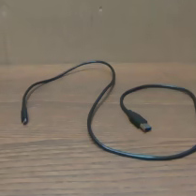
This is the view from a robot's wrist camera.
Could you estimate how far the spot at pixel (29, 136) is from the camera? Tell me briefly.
That's 41.6 centimeters.
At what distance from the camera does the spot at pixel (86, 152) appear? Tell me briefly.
Its depth is about 38.8 centimeters.
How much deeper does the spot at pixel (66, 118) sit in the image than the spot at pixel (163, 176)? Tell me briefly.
Something like 9.8 centimeters.
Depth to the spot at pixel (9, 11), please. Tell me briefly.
57.7 centimeters, roughly.
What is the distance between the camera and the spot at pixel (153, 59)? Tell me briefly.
Depth: 63.0 centimeters.
